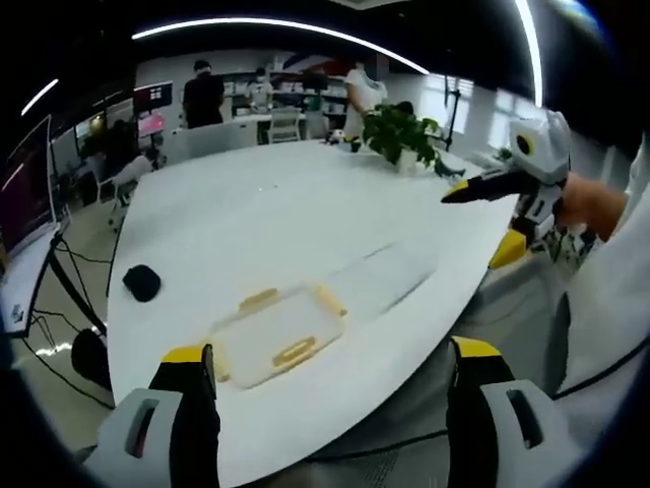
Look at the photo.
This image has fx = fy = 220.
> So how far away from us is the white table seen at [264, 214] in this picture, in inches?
20.0
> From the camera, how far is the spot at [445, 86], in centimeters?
152.9
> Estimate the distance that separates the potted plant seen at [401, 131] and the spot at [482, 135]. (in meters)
4.795
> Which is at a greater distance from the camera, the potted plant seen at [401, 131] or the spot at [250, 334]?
potted plant seen at [401, 131]
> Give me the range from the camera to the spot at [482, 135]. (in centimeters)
359.3
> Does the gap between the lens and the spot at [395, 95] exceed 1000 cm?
Nope.
